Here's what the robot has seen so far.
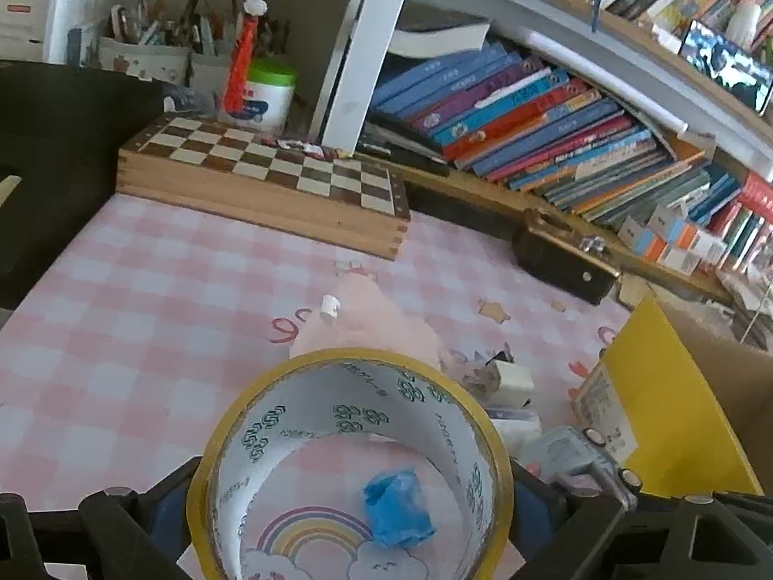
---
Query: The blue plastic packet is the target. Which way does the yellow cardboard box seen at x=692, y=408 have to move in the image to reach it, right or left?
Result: left
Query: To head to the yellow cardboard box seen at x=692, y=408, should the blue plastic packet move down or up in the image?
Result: up
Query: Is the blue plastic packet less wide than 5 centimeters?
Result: yes
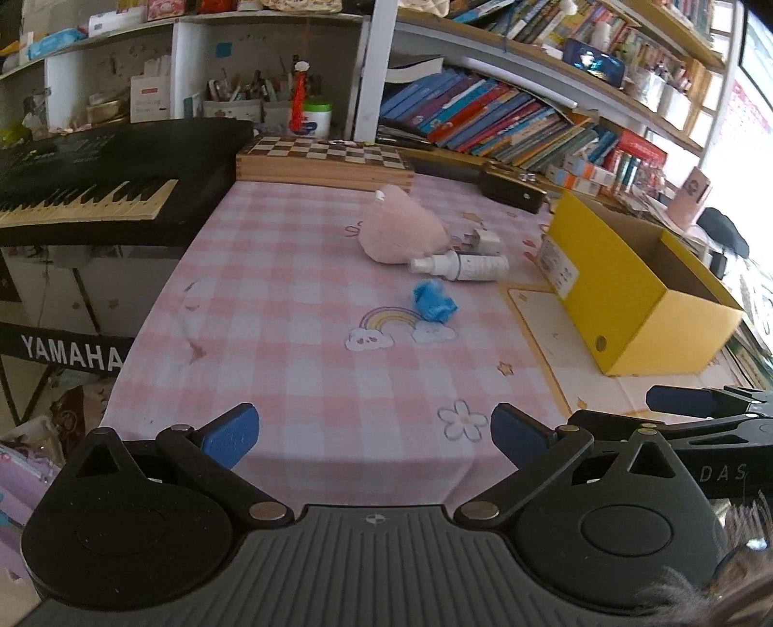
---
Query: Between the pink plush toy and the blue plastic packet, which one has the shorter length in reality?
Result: blue plastic packet
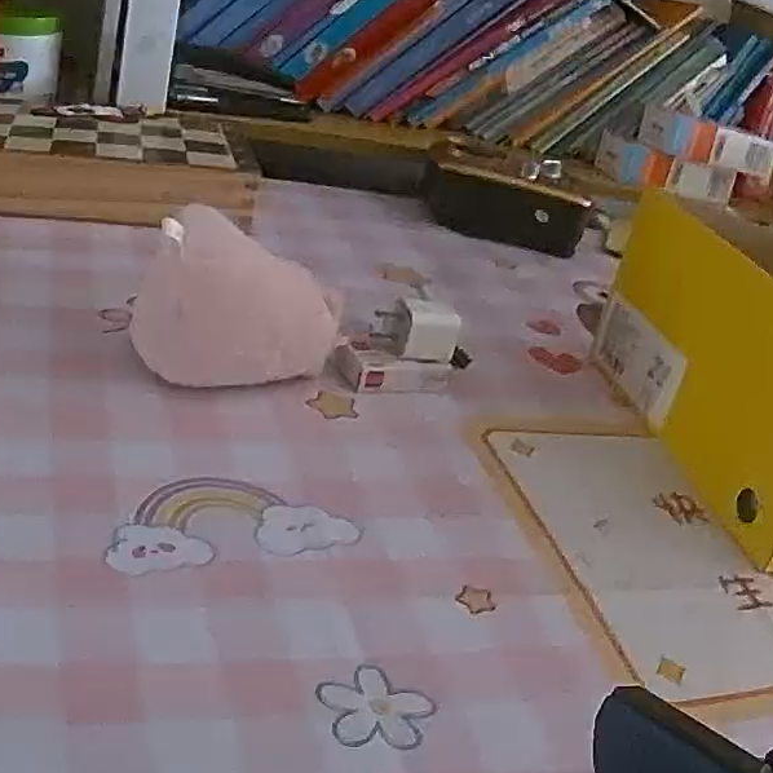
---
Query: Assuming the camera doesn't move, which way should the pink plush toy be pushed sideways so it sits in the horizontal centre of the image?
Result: right
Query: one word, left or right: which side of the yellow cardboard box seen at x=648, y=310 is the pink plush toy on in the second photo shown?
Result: left
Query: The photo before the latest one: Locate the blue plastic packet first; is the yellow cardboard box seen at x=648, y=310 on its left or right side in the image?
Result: right
